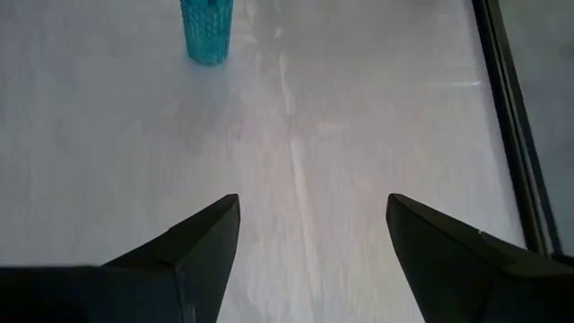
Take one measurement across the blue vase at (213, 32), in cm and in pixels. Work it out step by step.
Actual span ≈ 5.1 cm
Endpoints: (185, 32), (230, 32)
Apparent span = 230 − 185 = 45 px
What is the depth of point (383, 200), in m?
0.423
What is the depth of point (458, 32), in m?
0.518
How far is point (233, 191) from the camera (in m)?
0.376
